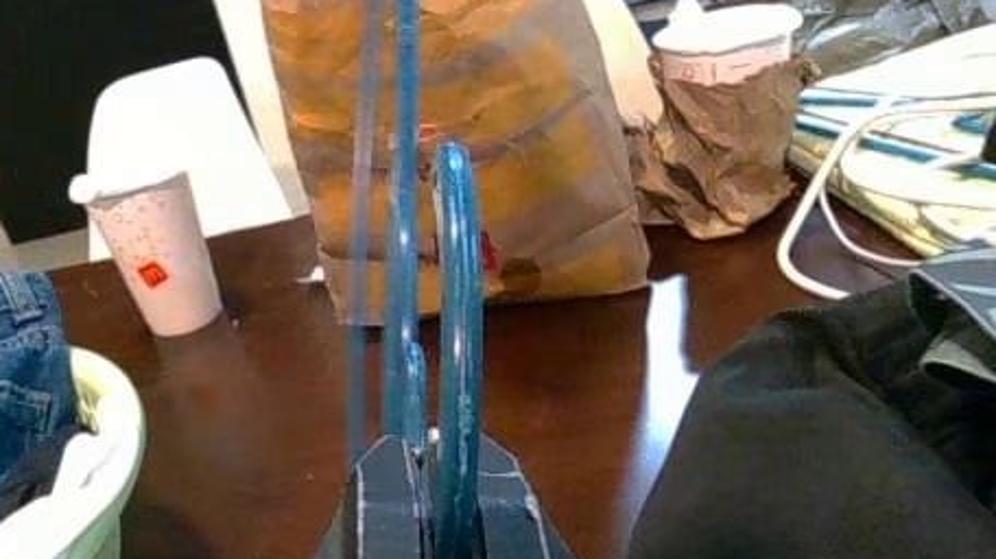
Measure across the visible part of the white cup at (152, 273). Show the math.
Actual size: about 11.3 cm
Edge pixels: (130, 191), (169, 334)
Size in the image = sqrt((169 - 130)^2 + (334 - 191)^2) = 148 px
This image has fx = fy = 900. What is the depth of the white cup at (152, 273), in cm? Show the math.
Depth = focal length * actual size / size in the image = 900 * 11.3 / 148 = 68.7 cm
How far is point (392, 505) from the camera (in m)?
0.086
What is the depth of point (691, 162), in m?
0.571
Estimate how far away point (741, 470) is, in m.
0.315
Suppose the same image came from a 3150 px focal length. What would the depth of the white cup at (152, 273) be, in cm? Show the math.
Depth = focal length * actual size / size in the image = 3150 * 11.3 / 148 = 240.5 cm
